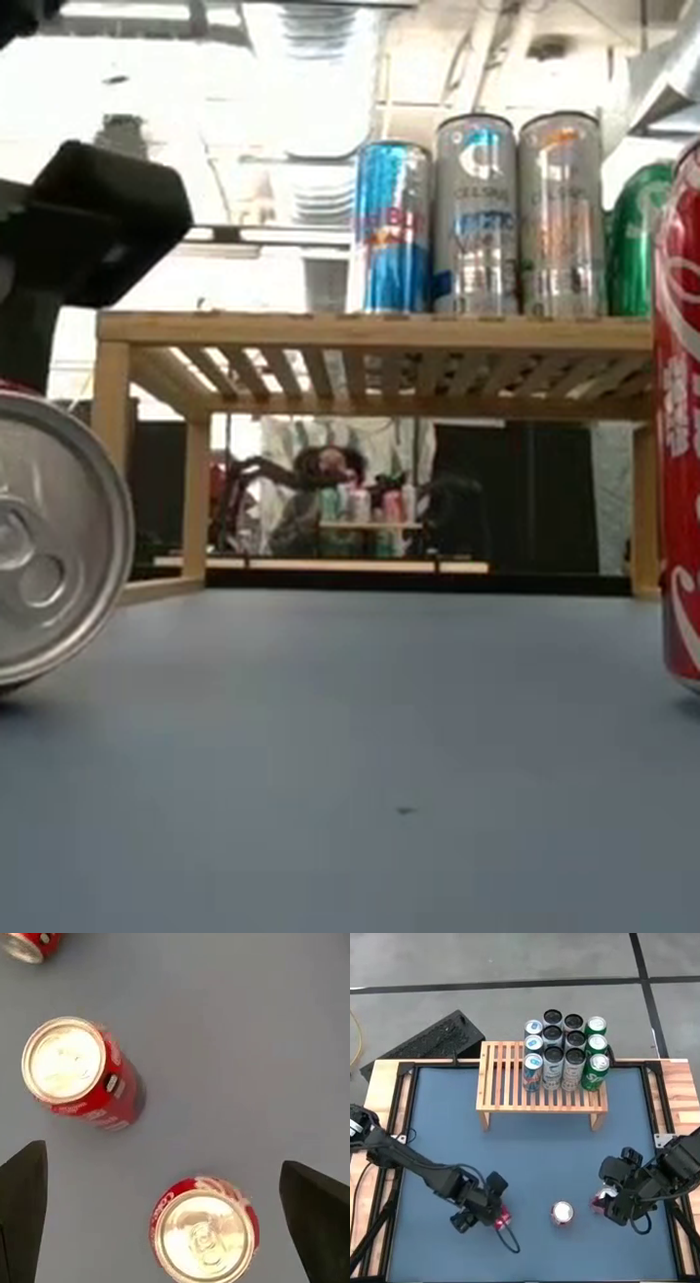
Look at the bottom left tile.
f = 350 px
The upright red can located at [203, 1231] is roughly six centimetres across.
